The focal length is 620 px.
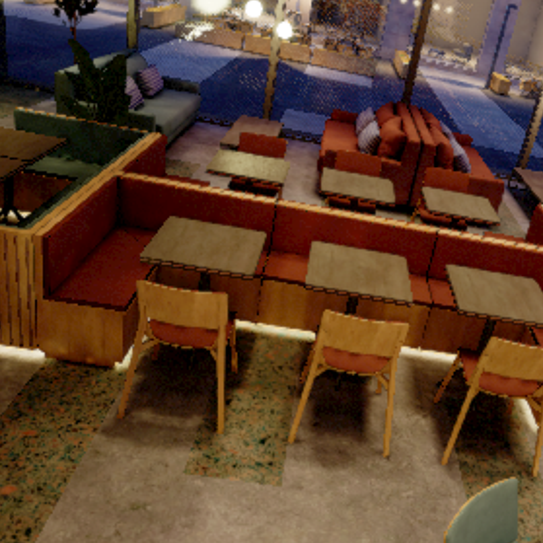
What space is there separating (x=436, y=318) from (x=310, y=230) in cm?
113

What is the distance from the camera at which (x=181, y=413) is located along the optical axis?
366 cm

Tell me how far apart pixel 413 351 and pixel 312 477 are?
1571 mm

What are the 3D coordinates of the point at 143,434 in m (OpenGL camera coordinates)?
(-0.66, -0.88, -3.47)

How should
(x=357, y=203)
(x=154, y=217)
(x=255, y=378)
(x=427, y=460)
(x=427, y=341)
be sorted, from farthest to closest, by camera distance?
(x=357, y=203) → (x=154, y=217) → (x=427, y=341) → (x=255, y=378) → (x=427, y=460)

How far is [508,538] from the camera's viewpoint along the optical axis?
2.23 metres

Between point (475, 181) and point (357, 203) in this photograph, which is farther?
point (475, 181)

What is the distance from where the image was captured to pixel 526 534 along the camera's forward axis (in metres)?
3.05

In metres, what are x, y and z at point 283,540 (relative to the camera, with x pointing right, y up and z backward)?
(0.07, -1.26, -2.92)

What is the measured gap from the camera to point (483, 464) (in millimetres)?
3498

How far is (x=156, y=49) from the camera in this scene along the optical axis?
56.4 ft

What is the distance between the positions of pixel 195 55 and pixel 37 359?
14881 millimetres

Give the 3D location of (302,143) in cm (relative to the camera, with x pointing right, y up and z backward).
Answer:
(53, 192, -940)

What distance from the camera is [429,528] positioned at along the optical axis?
9.99 feet

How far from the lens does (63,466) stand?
323cm

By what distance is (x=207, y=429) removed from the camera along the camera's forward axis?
3561mm

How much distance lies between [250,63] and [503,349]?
1605 centimetres

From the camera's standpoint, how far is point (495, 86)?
2131 centimetres

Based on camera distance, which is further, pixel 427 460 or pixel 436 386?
pixel 436 386

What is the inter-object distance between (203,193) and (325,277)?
1354mm

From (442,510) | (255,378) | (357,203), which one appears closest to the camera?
(442,510)

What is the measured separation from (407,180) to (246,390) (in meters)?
4.00

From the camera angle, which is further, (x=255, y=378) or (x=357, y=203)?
(x=357, y=203)
